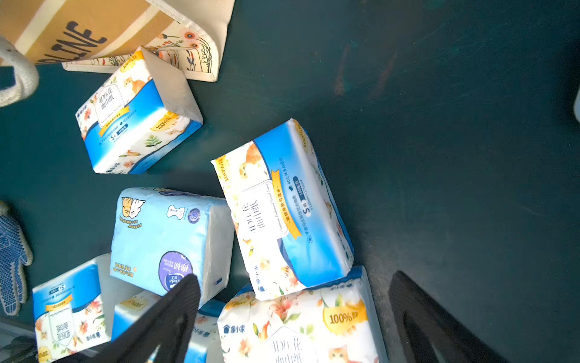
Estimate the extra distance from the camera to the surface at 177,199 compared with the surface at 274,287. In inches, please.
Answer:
2.2 inches.
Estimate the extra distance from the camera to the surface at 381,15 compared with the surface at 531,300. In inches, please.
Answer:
2.2 inches.
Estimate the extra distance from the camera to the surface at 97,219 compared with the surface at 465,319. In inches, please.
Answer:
6.1 inches.
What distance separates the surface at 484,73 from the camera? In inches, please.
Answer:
7.8 inches.
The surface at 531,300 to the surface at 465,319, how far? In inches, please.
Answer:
2.1 inches.
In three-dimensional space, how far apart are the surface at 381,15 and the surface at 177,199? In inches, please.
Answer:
11.9 inches.
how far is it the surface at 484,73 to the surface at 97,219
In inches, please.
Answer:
22.1 inches.
